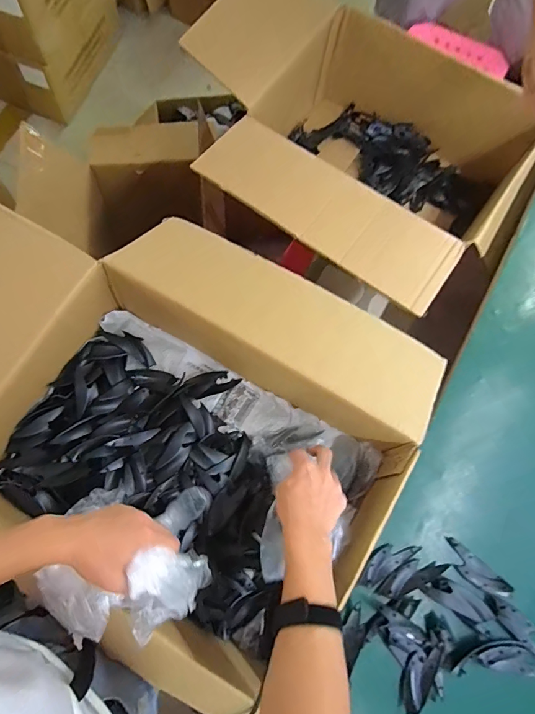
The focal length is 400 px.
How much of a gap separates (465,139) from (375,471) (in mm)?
883

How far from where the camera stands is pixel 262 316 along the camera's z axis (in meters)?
0.67

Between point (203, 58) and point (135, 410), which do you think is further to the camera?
point (203, 58)

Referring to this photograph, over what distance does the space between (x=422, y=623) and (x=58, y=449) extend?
56.9 centimetres

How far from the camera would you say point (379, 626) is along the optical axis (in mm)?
524

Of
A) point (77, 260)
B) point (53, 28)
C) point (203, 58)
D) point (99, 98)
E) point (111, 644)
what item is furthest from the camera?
point (99, 98)

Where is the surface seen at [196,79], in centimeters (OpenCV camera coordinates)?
(-33.5, -119.4, 196.9)

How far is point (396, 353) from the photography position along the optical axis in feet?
2.03

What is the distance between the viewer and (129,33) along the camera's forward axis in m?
1.90

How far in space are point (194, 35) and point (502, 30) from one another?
0.82m

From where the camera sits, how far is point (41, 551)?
336mm

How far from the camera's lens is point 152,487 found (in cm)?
56.1

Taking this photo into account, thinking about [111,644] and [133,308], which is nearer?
[111,644]

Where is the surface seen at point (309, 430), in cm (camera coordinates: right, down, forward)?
(6.4, 12.2, 64.7)

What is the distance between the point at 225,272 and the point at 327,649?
1.768ft

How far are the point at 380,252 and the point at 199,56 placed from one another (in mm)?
521

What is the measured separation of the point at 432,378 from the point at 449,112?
2.558 ft

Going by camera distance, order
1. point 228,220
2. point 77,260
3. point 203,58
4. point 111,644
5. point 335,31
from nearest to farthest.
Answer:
1. point 111,644
2. point 77,260
3. point 203,58
4. point 335,31
5. point 228,220

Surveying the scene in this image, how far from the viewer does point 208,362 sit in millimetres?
677

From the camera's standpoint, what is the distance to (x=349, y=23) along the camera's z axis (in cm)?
107.1

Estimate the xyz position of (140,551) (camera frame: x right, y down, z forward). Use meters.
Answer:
(-0.129, 0.198, 0.372)

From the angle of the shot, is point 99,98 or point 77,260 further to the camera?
point 99,98

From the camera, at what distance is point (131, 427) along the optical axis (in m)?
0.59
